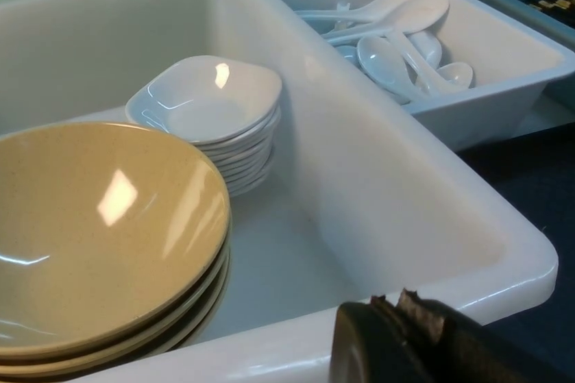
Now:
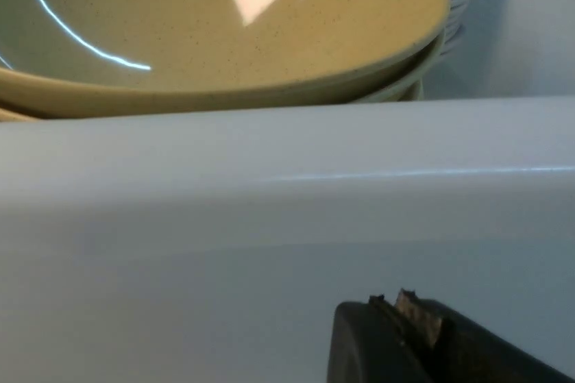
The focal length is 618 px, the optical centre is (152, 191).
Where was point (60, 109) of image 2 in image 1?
[1, 364]
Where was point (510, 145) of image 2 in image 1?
[230, 378]
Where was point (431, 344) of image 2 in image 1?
on the gripper
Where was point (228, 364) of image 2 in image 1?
out of view
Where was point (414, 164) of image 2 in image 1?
out of view
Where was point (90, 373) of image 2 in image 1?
out of view
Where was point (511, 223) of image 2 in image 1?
out of view
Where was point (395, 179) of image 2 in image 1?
out of view
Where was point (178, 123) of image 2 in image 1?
out of view
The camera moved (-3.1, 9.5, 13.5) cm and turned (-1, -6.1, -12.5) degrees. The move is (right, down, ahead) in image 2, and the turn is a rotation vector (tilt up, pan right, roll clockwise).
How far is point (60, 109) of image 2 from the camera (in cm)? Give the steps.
In image 1: (1, 364)
Lens distortion: small
Corrected for the turn = (1, 364) rotated by (1, 6.1, 12.5) degrees = (38, 320)
Parallax in y = 320 - 109 = 211 px
Pixels from centre = 320 - 191 = 129 px
Depth = (focal length × move down - pixels from centre × move ahead) / parallax = (618 × 9.5 - 129 × 13.5) / 211 = (5871 - 1741.5) / 211 = 4129.5 / 211 = 19.6 cm
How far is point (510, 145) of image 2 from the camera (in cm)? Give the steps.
In image 1: (230, 378)
Lens distortion: small
Corrected for the turn = (230, 378) rotated by (1, 6.1, 12.5) degrees = (255, 389)
Parallax in x = 255 - 510 = -255 px
Pixels from centre = 255 - 152 = 103 px
Depth = (focal length × move right - pixels from centre × move ahead) / parallax = (618 × (-3.1) - 103 × 13.5) / (-255) = (-1915.8 - 1390.5) / (-255) = -3306.3 / (-255) = 13.0 cm
